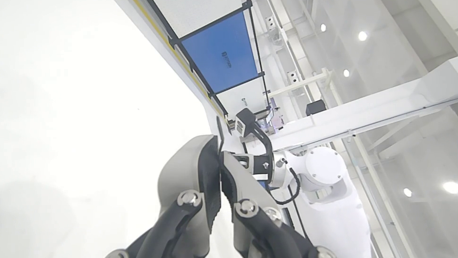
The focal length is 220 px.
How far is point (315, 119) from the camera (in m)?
3.255
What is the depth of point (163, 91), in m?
0.481
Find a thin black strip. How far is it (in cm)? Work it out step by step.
Location: (247, 4)
Edges: (181, 41), (251, 2)
Span in pixels = sqrt((251 - 181)^2 + (41 - 2)^2) = 80 px
Actual span ≈ 78.7 cm
Distance = focal length * actual span / span in pixels = 220 * 78.7 / 80 = 216.4 cm
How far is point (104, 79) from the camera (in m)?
0.299
